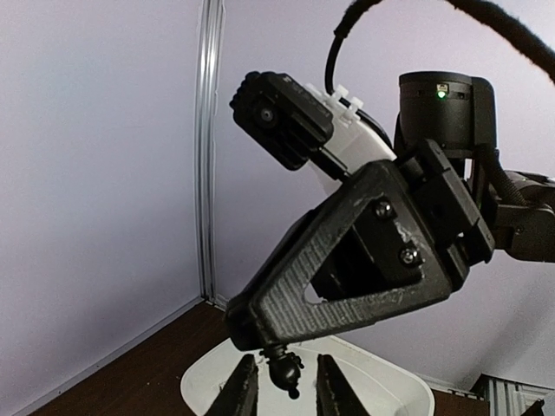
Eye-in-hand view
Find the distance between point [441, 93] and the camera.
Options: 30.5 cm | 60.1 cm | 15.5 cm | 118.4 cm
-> 15.5 cm
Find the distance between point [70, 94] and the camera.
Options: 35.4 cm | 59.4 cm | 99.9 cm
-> 35.4 cm
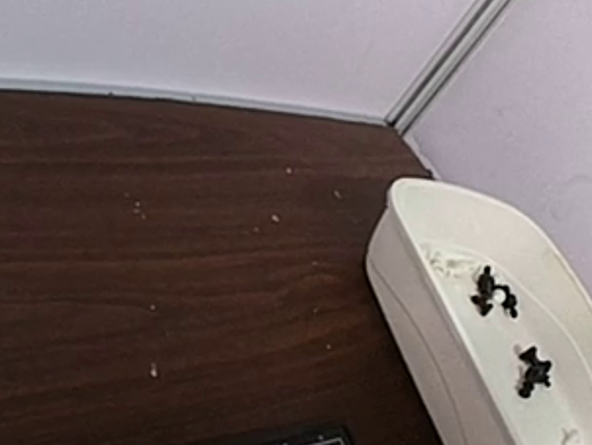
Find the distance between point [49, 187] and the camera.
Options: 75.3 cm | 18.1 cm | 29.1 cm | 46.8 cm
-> 46.8 cm
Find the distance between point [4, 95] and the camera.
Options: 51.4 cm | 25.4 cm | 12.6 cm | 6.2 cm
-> 51.4 cm
